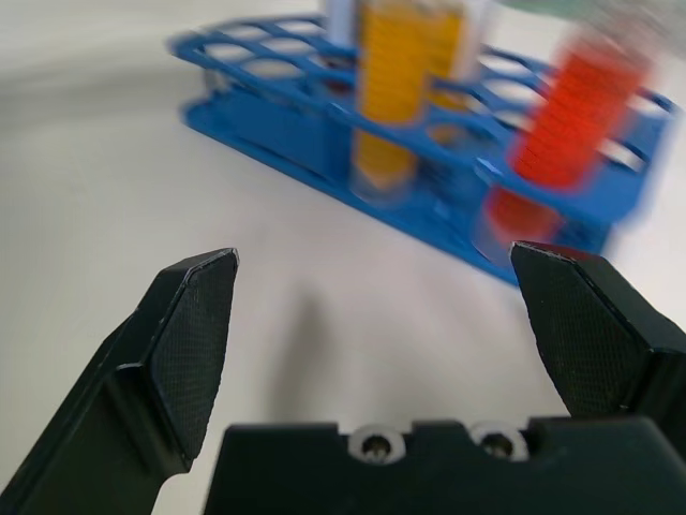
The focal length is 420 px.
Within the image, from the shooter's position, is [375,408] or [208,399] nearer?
[208,399]

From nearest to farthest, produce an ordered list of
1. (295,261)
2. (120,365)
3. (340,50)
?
1. (120,365)
2. (295,261)
3. (340,50)

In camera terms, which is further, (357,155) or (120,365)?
(357,155)

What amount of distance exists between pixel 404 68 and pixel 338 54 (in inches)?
3.17

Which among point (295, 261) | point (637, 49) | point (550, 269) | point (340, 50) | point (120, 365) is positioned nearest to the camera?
point (120, 365)

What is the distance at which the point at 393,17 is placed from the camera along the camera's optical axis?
0.488 ft

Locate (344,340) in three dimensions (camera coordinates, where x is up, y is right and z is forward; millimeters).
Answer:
(-29, 2, 148)

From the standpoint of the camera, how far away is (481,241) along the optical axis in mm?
174

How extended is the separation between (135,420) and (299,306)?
0.318 ft

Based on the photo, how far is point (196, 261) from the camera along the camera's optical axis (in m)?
0.087

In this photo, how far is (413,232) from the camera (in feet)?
0.613

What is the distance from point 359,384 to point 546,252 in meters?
0.074

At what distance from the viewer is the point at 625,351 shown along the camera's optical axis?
6.4 centimetres

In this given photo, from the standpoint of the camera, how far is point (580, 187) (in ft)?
0.487

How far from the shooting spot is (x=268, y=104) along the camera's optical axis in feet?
0.632

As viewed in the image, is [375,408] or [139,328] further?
[375,408]

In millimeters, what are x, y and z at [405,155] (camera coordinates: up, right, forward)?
(44, 29, 185)

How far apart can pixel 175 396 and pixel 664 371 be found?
0.073 metres

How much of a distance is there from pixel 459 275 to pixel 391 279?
0.028 m

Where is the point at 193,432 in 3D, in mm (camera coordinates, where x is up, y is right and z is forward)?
(-30, -25, 72)

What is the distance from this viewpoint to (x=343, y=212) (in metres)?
0.199

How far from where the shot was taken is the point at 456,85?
0.204 meters

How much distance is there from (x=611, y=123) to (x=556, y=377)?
91 millimetres
